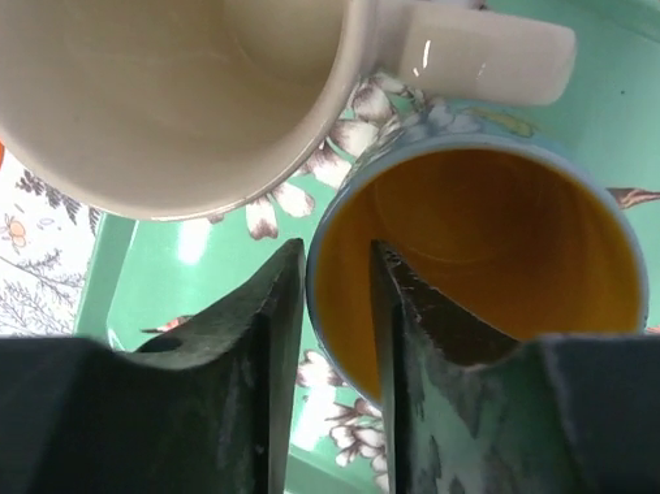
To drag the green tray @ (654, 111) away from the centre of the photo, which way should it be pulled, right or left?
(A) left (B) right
(B)
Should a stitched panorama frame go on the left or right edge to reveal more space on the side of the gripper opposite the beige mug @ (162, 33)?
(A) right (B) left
(A)
